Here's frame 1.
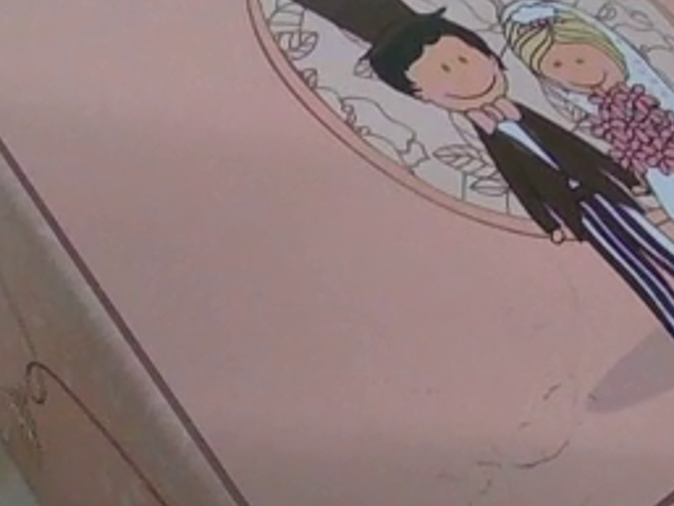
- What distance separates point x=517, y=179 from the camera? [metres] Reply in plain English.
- In this image, the depth of point x=517, y=179 is roughly 0.207 m.
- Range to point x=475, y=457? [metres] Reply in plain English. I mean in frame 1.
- Along the camera's viewing axis, point x=475, y=457 is 0.161 m out.
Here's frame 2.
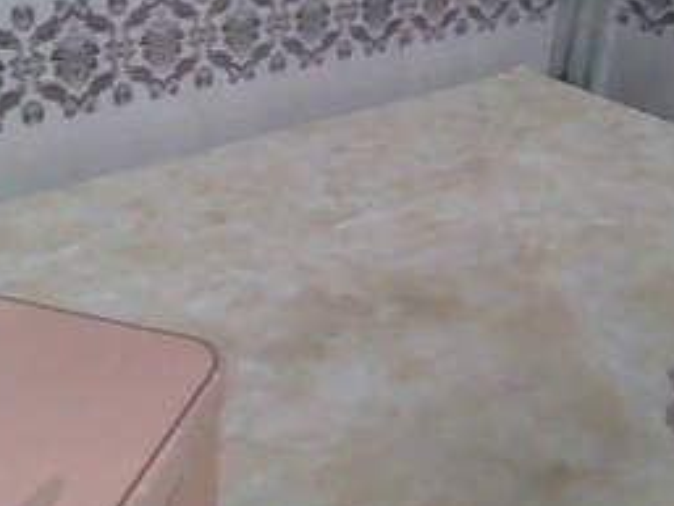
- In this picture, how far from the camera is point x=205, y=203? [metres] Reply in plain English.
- In this image, the depth of point x=205, y=203 is roughly 0.603 m.
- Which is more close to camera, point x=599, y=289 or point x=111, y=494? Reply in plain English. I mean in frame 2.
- When point x=599, y=289 and point x=111, y=494 are compared by distance to the camera, the closer is point x=111, y=494.
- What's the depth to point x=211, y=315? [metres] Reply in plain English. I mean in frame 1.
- The camera's distance to point x=211, y=315 comes out to 0.164 m.
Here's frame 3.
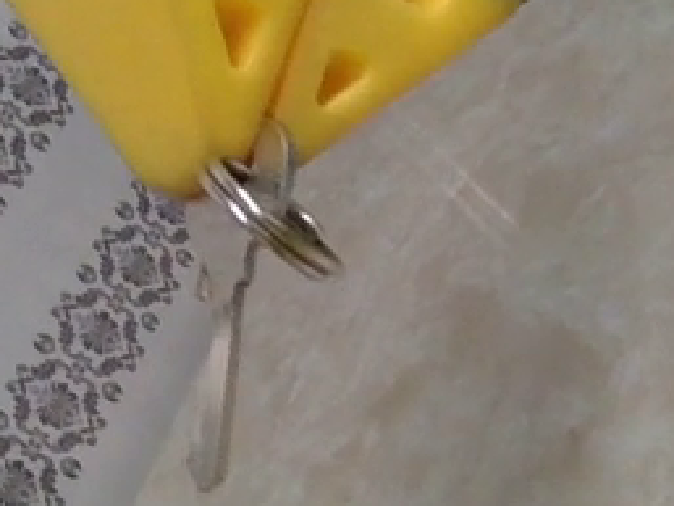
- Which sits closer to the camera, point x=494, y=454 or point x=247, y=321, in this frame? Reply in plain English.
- Measured from the camera, the closer of point x=494, y=454 and point x=247, y=321 is point x=494, y=454.
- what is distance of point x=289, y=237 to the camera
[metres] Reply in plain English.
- In camera coordinates, point x=289, y=237 has a depth of 0.093 m.
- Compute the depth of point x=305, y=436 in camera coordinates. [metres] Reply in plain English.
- The z-distance from the camera to point x=305, y=436 is 0.563 m.
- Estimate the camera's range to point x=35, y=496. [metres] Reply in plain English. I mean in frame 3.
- From where the picture was taken, point x=35, y=496 is about 0.637 m away.
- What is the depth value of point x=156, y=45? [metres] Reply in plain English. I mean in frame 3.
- By my estimate, point x=156, y=45 is 0.091 m from the camera.
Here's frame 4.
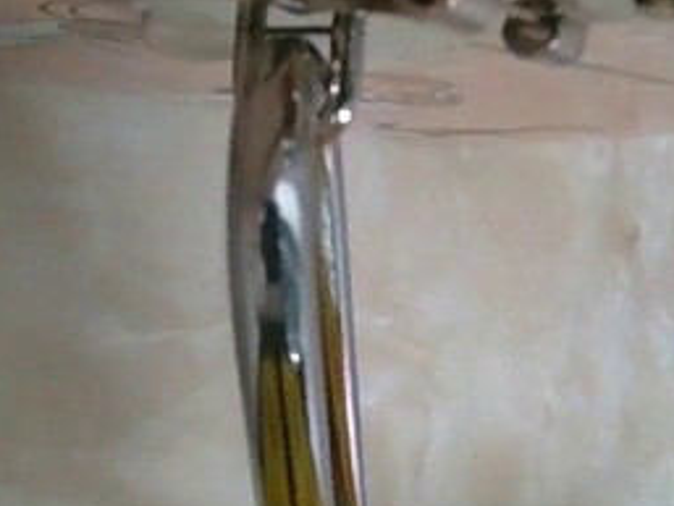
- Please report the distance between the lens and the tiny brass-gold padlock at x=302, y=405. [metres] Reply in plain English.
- The range from the camera to the tiny brass-gold padlock at x=302, y=405 is 0.066 m.
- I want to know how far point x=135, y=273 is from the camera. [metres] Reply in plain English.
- The z-distance from the camera to point x=135, y=273 is 0.126 m.
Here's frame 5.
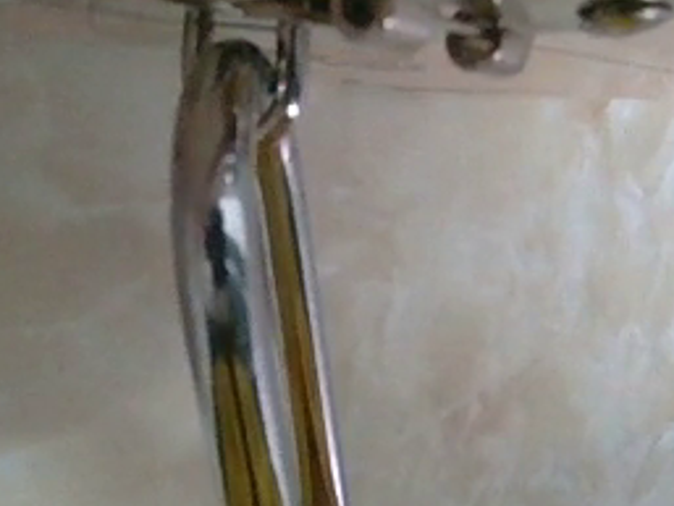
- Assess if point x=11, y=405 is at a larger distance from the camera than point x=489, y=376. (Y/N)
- N
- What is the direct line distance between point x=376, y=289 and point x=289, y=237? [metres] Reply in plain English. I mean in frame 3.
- Measured in 3D, the distance from point x=376, y=289 to point x=289, y=237 is 0.520 m.
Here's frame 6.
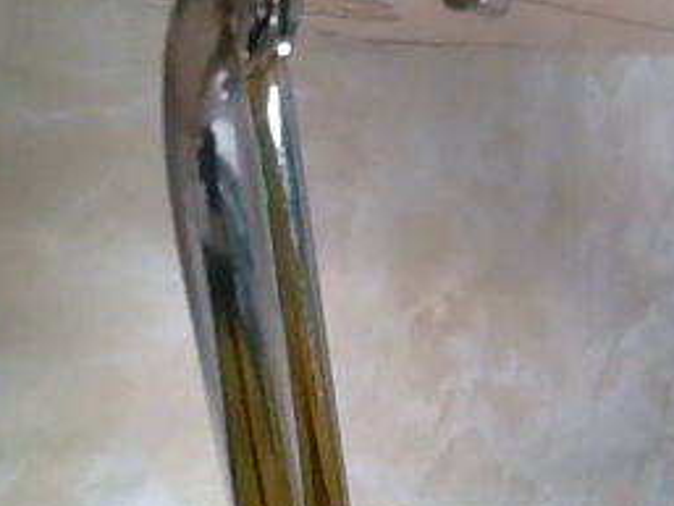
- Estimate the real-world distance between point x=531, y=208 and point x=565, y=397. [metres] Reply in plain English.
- From point x=531, y=208 to point x=565, y=397 it is 0.061 m.
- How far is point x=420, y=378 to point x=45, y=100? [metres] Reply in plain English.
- A straight line from point x=420, y=378 to point x=45, y=100 would be 0.110 m long.
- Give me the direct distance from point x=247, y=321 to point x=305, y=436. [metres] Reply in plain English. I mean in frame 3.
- A straight line from point x=247, y=321 to point x=305, y=436 would be 0.165 m long.
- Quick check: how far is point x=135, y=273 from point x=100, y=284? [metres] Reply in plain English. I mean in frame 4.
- Point x=135, y=273 and point x=100, y=284 sit about 0.005 m from each other.
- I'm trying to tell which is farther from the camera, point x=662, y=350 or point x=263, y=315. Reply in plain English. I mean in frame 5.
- Measured from the camera, the farther of point x=662, y=350 and point x=263, y=315 is point x=662, y=350.
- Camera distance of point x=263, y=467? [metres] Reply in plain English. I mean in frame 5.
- The distance between the lens and point x=263, y=467 is 0.066 m.
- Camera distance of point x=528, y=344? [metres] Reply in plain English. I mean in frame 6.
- Point x=528, y=344 has a depth from the camera of 0.253 m.
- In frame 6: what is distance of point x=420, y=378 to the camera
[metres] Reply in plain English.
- From where the picture was taken, point x=420, y=378 is about 0.209 m away.
